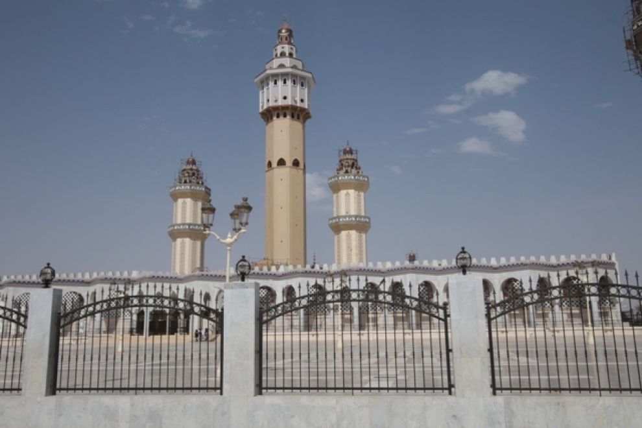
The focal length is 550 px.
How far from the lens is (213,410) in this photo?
28.7ft

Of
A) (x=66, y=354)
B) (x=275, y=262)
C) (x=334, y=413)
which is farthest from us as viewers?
(x=275, y=262)

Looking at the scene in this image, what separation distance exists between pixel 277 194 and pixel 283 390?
146 feet

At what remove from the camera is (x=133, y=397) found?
8.97 metres

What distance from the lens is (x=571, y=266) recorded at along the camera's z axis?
40.9m

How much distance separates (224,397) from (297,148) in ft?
154

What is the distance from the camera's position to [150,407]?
8883mm

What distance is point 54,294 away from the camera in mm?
9508

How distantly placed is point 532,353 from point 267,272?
27.1 metres

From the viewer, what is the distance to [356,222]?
5094 cm

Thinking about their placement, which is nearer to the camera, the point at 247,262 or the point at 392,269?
the point at 247,262

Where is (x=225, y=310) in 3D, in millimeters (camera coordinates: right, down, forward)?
(-1550, 1582, 9039)

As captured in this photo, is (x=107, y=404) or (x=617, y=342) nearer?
(x=107, y=404)

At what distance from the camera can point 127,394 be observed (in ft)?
30.0

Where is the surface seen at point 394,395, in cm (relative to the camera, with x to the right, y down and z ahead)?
(115, 284, 868)

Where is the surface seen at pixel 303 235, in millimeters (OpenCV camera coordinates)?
(-1678, 2122, 54094)

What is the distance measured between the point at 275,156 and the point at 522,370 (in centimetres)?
4147

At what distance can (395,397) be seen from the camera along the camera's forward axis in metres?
8.46

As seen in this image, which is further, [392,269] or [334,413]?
[392,269]

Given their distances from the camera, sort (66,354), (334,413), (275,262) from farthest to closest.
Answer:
(275,262) > (66,354) > (334,413)

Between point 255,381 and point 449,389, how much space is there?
3.03 m

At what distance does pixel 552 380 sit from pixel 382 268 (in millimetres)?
30617

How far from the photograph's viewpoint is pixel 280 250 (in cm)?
5241
